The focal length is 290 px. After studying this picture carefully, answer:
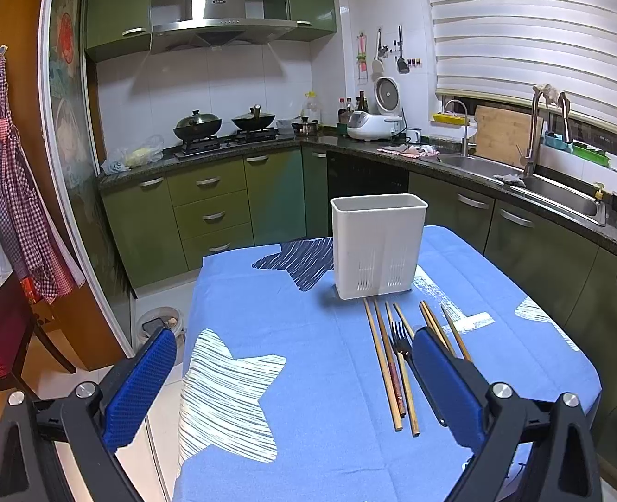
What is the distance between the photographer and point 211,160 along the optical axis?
1527mm

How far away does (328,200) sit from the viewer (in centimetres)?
172.6

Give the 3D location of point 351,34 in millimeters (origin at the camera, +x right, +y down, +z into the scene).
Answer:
(351, -1637, 1688)

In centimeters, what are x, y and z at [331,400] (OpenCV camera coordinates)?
(2.9, 17.7, 30.7)

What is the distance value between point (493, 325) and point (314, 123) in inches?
75.12

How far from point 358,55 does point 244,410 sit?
2.234 metres

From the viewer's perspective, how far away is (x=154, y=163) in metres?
1.511

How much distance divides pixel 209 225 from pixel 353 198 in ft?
4.689

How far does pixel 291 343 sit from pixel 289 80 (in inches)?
90.47

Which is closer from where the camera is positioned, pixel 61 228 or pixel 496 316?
pixel 496 316

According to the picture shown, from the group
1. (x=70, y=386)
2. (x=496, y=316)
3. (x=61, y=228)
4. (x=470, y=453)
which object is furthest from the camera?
(x=70, y=386)

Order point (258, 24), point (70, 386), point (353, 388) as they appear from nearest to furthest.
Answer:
point (353, 388) → point (70, 386) → point (258, 24)

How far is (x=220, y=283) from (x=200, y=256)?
134.3cm

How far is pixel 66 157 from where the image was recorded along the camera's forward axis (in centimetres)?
82.1

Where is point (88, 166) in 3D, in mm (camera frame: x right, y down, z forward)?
(-1192, -463, 1163)

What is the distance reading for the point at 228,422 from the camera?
0.279 meters

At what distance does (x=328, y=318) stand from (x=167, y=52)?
2.136m

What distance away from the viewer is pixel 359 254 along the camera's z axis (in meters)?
0.430

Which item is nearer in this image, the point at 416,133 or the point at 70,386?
the point at 70,386

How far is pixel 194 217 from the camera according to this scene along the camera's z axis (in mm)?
1628

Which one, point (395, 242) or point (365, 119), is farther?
point (365, 119)

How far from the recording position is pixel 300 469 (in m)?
0.228

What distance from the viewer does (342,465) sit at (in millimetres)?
231
